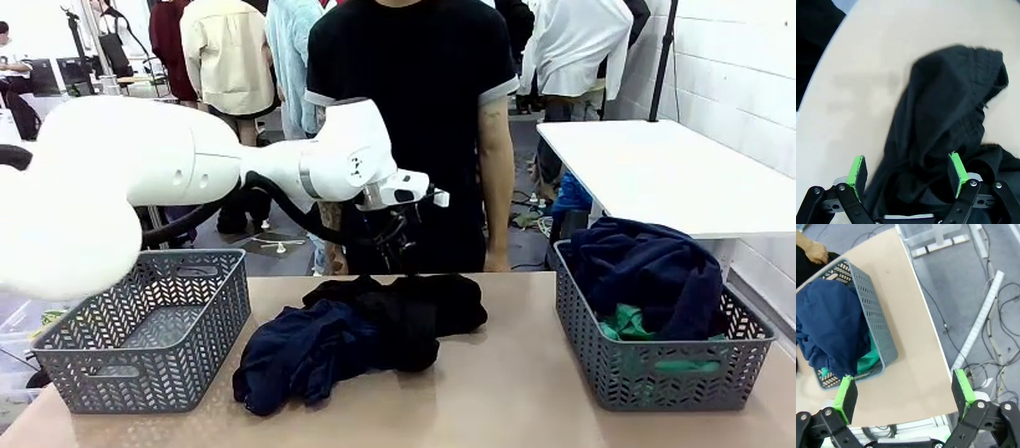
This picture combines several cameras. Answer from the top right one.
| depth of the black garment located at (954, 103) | 0.131 meters |
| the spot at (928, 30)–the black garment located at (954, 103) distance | 0.116 meters |
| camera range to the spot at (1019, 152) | 0.238 meters |
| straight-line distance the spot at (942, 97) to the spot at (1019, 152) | 0.206 meters |
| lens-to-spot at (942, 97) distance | 0.138 meters |
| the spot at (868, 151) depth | 0.216 meters |
